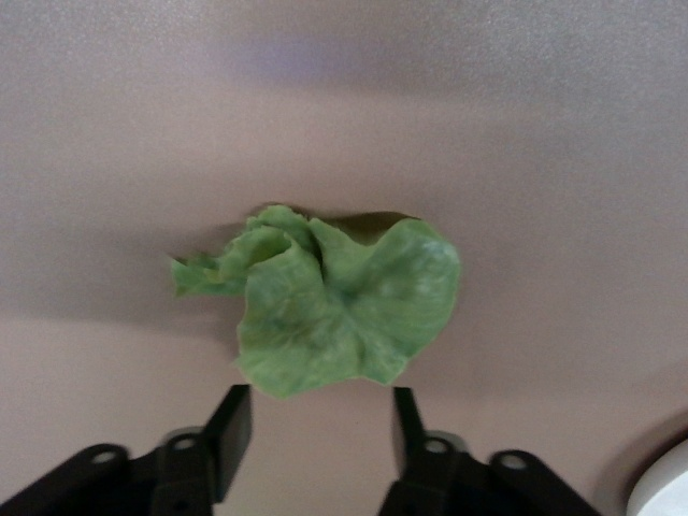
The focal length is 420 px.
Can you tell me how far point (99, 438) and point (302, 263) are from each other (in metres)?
0.174

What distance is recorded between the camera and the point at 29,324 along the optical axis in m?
0.194

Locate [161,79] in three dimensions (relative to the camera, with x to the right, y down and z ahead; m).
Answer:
(-0.065, -0.064, 0.145)

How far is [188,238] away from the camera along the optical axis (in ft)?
0.583

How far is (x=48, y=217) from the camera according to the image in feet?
0.550

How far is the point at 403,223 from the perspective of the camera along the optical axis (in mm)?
173

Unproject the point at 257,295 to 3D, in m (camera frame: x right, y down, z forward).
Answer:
(-0.038, 0.014, 0.175)

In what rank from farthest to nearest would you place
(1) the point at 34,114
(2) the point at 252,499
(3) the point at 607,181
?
1. (2) the point at 252,499
2. (3) the point at 607,181
3. (1) the point at 34,114

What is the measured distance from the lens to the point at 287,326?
0.186 m

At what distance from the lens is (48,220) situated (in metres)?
0.168

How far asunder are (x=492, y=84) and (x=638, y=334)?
6.84 inches

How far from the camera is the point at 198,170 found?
16.3 centimetres

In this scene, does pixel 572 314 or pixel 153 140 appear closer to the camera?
pixel 153 140

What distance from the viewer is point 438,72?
15.2cm

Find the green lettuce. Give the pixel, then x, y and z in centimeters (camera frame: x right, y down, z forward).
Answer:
[332, 301], at (-0.7, 1.7, 18.7)

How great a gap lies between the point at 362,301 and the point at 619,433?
0.229m

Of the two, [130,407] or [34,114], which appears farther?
[130,407]

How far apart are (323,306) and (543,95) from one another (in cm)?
12.3
